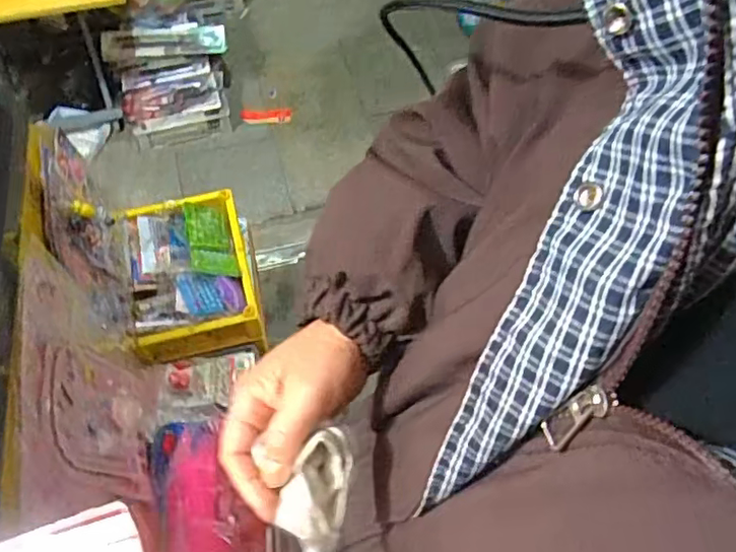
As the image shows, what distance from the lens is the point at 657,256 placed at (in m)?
0.195

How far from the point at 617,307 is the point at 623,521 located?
72 millimetres

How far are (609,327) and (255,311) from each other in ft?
2.939

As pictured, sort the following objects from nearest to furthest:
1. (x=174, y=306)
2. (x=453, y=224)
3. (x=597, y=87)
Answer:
(x=597, y=87)
(x=453, y=224)
(x=174, y=306)

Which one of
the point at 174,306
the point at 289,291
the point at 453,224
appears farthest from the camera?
the point at 289,291

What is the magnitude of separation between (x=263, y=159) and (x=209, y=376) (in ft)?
3.136

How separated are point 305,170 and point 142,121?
1.701ft

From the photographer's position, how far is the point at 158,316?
3.401ft

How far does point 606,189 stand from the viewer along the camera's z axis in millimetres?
218

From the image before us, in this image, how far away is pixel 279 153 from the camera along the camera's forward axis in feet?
6.176

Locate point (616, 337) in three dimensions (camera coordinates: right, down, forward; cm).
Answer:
(8.3, 2.0, 20.9)

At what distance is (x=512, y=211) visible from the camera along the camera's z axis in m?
0.336

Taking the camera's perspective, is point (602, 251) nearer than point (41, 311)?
Yes

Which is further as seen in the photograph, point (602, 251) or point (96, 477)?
point (96, 477)

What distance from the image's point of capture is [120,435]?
2.485 ft

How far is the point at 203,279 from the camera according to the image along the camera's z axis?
1.062 m

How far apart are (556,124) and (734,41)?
0.141 meters

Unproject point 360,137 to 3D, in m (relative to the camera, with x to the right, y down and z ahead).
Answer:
(-0.024, -0.452, 1.982)

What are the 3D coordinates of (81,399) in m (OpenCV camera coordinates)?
(-0.333, 0.144, 0.705)

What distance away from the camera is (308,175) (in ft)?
6.440

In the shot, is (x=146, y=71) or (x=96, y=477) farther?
(x=146, y=71)

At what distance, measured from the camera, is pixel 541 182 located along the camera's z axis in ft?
1.062

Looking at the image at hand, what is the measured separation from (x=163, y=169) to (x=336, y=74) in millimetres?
629
